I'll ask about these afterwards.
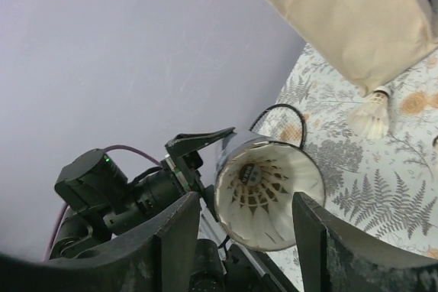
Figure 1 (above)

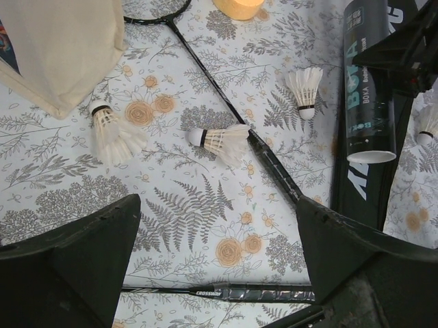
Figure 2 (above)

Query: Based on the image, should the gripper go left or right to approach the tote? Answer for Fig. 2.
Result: Left
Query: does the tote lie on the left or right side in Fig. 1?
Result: Right
